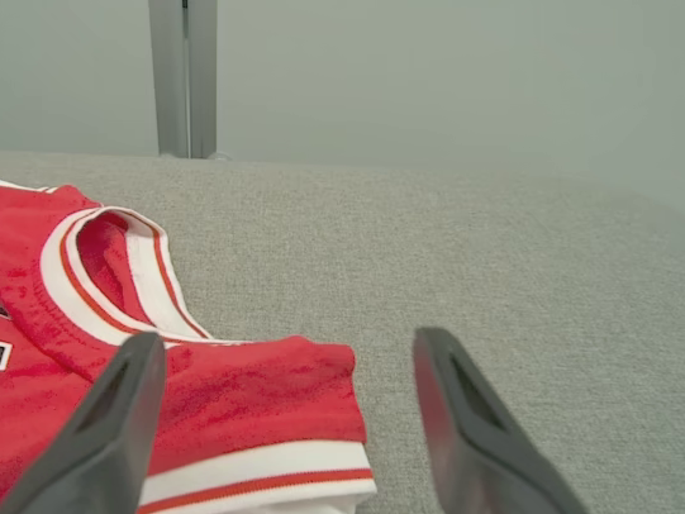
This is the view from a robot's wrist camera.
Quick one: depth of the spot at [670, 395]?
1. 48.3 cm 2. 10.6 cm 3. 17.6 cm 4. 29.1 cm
4
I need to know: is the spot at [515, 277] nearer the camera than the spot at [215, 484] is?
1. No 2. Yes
1
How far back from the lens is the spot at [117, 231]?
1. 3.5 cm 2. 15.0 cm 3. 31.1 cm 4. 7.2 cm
3
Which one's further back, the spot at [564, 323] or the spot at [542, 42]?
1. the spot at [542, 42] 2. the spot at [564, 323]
1
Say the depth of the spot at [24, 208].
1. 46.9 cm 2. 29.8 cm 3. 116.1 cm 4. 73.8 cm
2
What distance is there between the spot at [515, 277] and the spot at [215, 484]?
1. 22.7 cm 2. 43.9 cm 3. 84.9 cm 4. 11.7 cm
1
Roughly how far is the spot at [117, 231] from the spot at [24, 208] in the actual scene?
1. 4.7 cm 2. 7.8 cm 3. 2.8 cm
1
